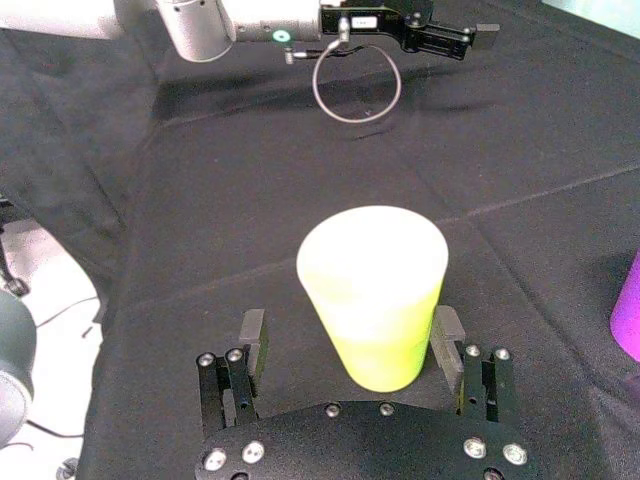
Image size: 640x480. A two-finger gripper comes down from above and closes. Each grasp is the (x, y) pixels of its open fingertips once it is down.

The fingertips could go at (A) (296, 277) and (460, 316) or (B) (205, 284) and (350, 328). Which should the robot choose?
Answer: A

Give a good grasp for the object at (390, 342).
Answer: [[286, 301], [465, 294]]

